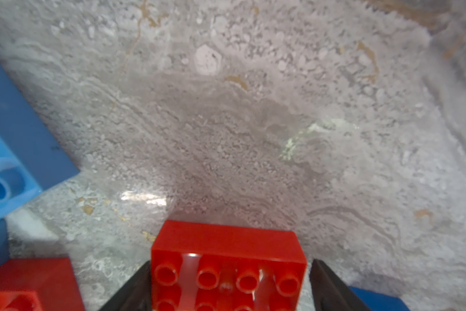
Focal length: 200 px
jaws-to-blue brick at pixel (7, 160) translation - 7.9 cm left, 5.6 cm up, 0.2 cm back
